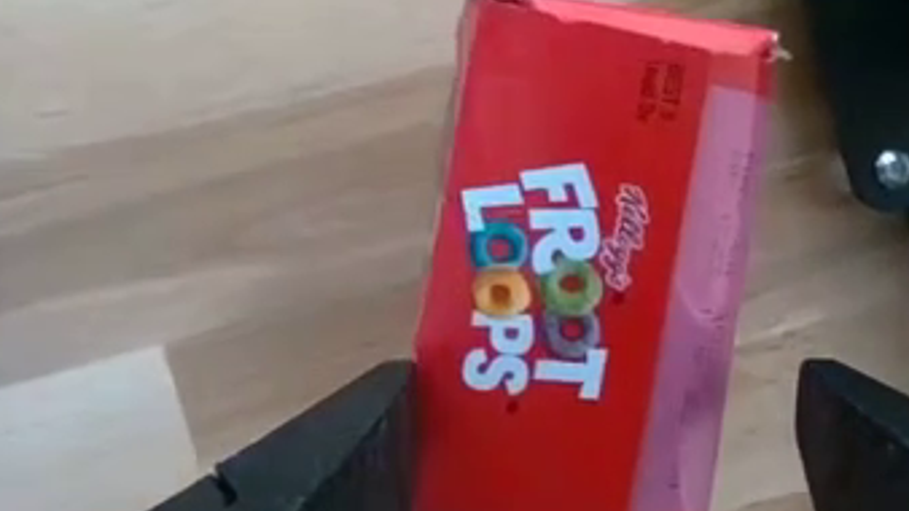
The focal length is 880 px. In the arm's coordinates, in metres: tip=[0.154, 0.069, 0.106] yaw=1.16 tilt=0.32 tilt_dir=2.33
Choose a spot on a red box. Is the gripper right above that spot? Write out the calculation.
Red box: pixel (587, 270)
Spot straight below the gripper: (621, 393)
Error right in the image ≈ -0.005 m
Error up in the image ≈ 0.015 m
Image right, in the arm's axes = (cos(yaw), sin(yaw)) = (cos(1.16), sin(1.16)) = (0.399, 0.917)
Image up, in the arm's axes = (-sin(yaw), cos(yaw)) = (-0.917, 0.399)
Move = error right × image right + error up × image up = -0.005 × (0.399, 0.917) + 0.015 × (-0.917, 0.399) = (-0.016, 0.001) m
New position = tip + move = (0.154, 0.069) + (-0.016, 0.001) = (0.138, 0.070) m
Distance to move = √((-0.016)² + 0.001²) = 0.016 m
Lined up (within 0.02 m)? 0.016 < 0.02, so yes
